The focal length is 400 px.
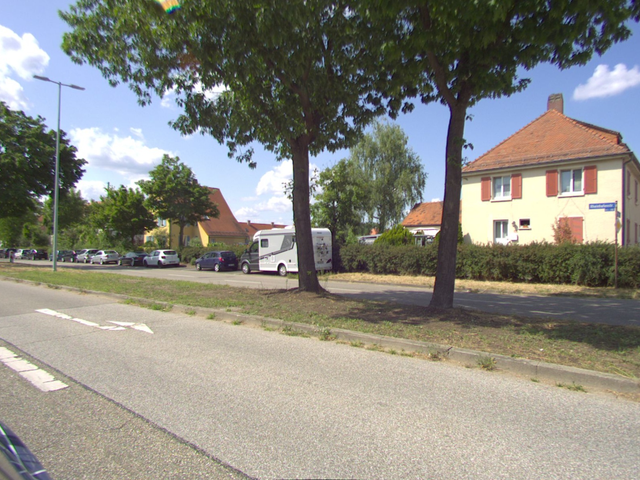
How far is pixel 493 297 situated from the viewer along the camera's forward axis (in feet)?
42.5

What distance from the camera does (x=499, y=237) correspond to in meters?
25.2

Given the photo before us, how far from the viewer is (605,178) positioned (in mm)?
21016

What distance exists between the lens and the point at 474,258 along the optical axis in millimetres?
18349

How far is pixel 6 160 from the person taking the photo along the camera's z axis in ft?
94.6

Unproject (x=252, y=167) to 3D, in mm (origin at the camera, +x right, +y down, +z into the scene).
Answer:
(-2068, -2152, 12152)

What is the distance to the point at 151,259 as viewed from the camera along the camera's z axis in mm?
34991

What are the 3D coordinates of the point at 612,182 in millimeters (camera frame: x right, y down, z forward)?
(15321, -2943, 20803)

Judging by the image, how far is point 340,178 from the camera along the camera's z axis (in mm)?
24536

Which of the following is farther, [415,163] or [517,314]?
[415,163]

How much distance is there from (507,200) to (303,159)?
18409mm

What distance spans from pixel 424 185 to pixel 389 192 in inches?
150

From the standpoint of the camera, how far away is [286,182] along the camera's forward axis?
10534mm

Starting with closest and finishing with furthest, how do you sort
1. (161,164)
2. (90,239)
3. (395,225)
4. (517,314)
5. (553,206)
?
(517,314) → (553,206) → (395,225) → (161,164) → (90,239)

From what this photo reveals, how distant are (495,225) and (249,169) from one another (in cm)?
1854

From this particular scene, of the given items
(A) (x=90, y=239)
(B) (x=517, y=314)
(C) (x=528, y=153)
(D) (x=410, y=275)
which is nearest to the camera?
(B) (x=517, y=314)

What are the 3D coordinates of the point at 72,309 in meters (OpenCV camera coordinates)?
(-5.98, 1.63, 9.67)

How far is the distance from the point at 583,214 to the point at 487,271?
8.28 meters

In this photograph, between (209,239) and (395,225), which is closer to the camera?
(395,225)

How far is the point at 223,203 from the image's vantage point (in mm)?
63669

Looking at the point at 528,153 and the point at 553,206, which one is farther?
the point at 528,153

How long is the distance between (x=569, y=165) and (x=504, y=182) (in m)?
3.63

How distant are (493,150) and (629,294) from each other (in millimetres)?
15015
